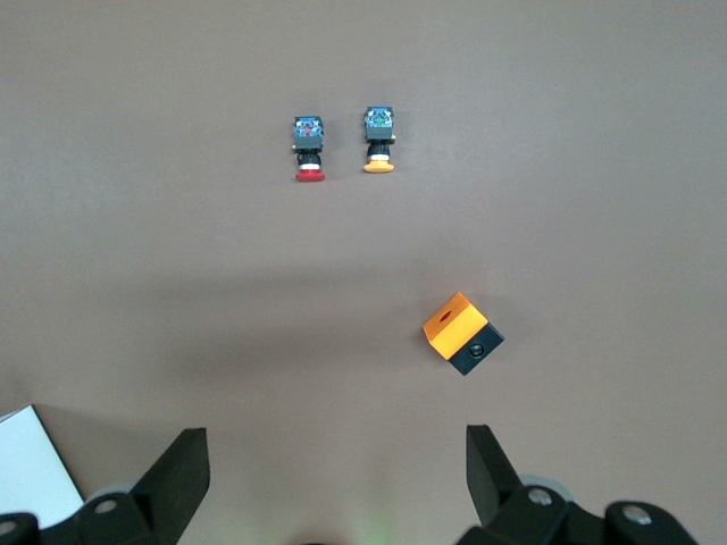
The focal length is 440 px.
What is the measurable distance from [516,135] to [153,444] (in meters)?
0.687

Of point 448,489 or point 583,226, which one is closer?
point 583,226

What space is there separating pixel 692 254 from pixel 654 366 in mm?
166

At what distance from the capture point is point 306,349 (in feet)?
2.077

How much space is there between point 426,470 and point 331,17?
0.650m

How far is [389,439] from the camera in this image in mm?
657

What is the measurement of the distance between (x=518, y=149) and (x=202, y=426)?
0.600 metres

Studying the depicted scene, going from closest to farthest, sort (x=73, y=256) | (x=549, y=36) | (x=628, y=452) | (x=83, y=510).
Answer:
(x=83, y=510) < (x=549, y=36) < (x=73, y=256) < (x=628, y=452)

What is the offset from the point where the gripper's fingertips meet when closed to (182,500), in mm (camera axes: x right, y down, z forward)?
(-45, 9, -31)

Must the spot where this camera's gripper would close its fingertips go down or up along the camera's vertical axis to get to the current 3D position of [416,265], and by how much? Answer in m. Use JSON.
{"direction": "up", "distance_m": 0.072}

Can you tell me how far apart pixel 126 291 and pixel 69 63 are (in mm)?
308

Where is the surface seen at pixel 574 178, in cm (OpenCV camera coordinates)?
(28.0, -12.9, 58.8)

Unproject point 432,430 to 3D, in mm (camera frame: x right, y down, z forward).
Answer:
(98, 234, 654)

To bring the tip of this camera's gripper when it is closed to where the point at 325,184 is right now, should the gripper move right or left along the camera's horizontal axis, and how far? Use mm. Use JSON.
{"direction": "left", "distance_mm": 44}

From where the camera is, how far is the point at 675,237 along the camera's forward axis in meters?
0.600

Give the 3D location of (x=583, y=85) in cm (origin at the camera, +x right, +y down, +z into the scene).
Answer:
(28.3, -24.6, 56.8)

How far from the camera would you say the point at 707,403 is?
2.103 ft

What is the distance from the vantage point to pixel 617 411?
64.5 centimetres

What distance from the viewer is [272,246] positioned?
608mm

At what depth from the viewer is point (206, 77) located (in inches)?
22.45

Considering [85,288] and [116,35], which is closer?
[116,35]

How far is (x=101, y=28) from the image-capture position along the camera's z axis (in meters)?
0.561

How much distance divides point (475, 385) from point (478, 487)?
0.519 meters

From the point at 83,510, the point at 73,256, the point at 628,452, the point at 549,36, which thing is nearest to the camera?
the point at 83,510

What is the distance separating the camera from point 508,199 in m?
0.594

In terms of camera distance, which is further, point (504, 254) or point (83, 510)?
point (504, 254)

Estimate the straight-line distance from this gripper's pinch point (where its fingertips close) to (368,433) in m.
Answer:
0.523
